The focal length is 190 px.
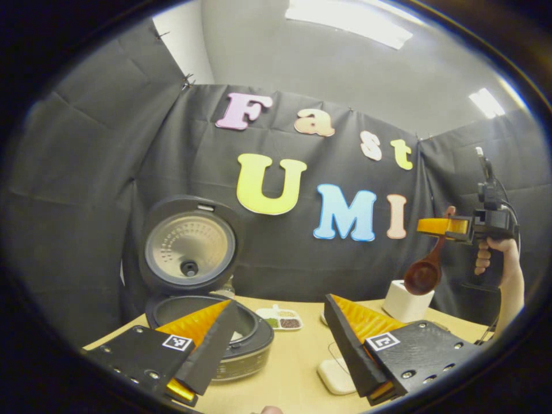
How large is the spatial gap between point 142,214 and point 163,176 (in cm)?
23.6

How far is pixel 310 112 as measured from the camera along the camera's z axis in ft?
3.41

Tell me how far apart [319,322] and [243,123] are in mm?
1168

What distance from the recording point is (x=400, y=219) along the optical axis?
94.3 centimetres

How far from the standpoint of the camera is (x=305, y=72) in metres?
1.73

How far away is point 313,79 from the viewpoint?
5.905ft

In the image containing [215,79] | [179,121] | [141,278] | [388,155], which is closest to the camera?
[141,278]

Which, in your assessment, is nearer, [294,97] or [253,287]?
[253,287]

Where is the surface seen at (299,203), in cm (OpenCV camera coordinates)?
(11.6, -2.1, 90.7)

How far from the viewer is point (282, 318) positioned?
1.823ft

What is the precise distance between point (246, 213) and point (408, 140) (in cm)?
137.9

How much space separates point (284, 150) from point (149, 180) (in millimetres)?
732

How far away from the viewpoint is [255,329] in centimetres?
26.7

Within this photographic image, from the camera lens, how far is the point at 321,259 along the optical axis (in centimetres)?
87.4

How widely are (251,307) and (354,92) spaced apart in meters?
2.71

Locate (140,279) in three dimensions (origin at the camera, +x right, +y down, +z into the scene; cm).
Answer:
(-66.2, 39.0, 63.4)

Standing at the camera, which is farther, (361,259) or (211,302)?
(361,259)

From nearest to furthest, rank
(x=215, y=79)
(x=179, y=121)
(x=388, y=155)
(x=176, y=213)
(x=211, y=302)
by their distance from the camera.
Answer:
(x=176, y=213) → (x=211, y=302) → (x=179, y=121) → (x=388, y=155) → (x=215, y=79)

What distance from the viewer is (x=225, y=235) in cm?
41.6

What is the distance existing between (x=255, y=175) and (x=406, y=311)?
97.6 cm

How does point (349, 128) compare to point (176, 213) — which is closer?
point (176, 213)

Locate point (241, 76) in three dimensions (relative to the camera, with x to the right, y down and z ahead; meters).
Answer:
(-0.527, -2.148, 1.979)

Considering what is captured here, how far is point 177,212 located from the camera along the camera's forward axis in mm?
313
